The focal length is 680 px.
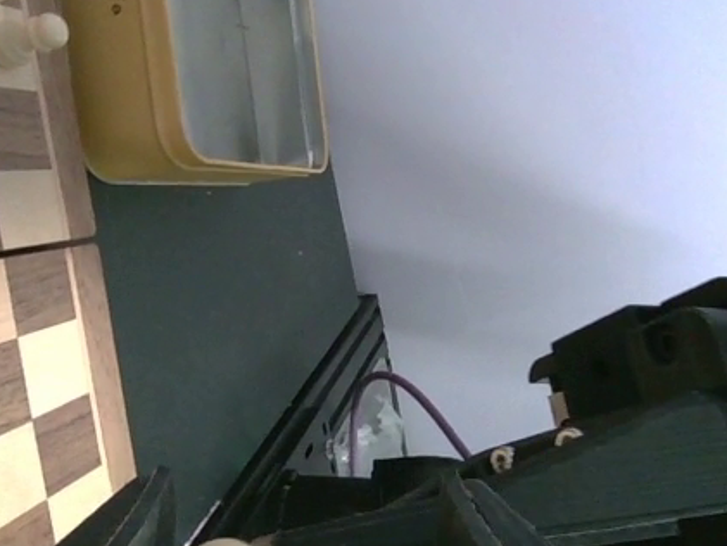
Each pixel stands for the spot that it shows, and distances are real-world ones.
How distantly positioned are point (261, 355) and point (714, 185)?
1.358 ft

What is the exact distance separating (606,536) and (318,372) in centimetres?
45.0

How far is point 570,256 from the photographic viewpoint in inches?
25.83

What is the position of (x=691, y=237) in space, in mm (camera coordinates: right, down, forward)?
(288, -31, 620)

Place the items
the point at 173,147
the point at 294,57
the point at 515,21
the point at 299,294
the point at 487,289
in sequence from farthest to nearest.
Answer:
the point at 487,289 > the point at 515,21 > the point at 299,294 > the point at 294,57 > the point at 173,147

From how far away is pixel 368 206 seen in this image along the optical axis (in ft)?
2.265

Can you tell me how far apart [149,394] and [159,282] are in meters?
0.060

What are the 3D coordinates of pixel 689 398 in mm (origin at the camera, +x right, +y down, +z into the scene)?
(54, 21, 117)

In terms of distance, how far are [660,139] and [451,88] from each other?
0.605 feet

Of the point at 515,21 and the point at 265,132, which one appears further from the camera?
the point at 515,21

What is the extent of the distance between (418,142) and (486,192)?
0.080m

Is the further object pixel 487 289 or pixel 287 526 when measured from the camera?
pixel 487 289

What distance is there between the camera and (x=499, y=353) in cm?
70.8

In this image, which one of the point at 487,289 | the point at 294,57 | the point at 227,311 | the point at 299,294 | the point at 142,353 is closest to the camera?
the point at 142,353

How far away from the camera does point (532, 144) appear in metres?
0.632

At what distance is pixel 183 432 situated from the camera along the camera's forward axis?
0.362 m

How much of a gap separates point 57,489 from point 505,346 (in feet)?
1.740

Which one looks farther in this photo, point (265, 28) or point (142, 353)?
point (265, 28)

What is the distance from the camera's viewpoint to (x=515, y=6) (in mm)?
598

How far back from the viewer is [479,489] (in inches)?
3.39

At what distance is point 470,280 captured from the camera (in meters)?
0.690

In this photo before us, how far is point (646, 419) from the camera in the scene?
0.375 ft

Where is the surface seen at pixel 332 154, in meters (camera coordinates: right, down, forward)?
(-0.032, -0.118, 0.681)
